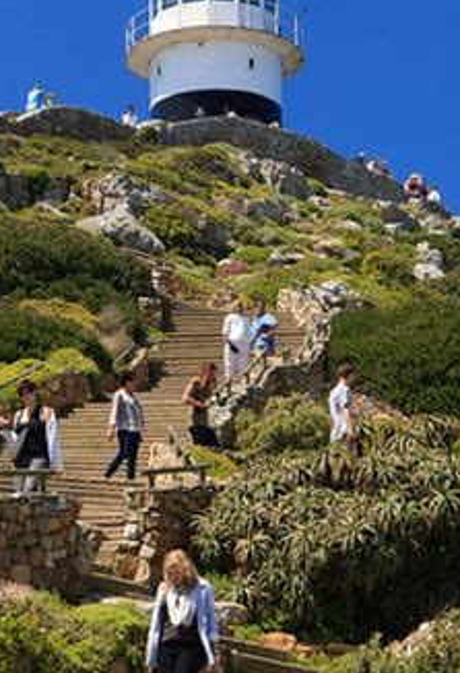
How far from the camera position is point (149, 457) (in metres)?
24.0

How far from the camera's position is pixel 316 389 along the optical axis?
28.2 meters

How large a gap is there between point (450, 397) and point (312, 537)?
8.46m

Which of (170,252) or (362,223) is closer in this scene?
(170,252)

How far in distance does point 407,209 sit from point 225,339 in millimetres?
32815

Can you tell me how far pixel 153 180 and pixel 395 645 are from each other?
3535cm

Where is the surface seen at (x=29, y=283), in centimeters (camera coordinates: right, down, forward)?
(-375, -98, 3612)

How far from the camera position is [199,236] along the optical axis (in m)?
45.2

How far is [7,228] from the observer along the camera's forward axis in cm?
3962

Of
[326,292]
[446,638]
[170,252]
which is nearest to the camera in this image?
[446,638]

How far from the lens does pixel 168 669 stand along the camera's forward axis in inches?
578

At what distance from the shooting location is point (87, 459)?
2385 centimetres

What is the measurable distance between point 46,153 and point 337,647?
3632cm

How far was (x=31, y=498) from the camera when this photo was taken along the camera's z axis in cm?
1810

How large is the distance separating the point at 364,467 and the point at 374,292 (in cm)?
1853

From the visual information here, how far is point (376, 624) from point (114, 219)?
23.7m

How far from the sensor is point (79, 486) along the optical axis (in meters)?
22.0

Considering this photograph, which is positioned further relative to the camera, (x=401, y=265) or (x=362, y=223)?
(x=362, y=223)

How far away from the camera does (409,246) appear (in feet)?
165

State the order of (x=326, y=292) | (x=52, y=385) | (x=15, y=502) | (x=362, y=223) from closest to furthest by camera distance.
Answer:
(x=15, y=502) → (x=52, y=385) → (x=326, y=292) → (x=362, y=223)

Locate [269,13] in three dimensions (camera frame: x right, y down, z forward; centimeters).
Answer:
(136, -1112, 6645)

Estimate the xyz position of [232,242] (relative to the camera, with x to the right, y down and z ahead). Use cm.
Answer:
(5, -226, 4630)

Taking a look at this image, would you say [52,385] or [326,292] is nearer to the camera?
[52,385]
